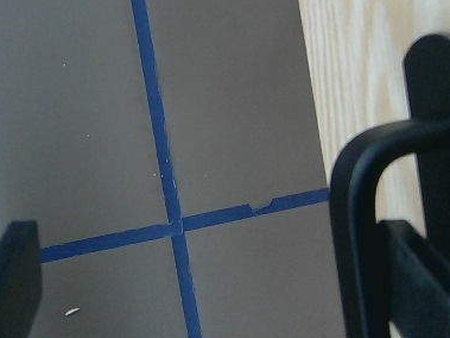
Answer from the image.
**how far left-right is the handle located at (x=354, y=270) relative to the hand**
37 mm right or so.

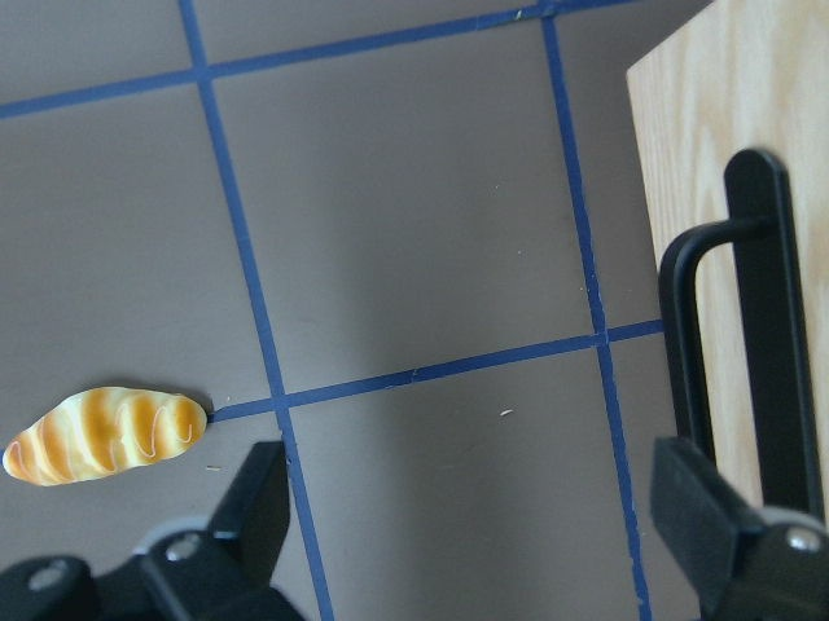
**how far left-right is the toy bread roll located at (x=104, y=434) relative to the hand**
227 mm left or so.

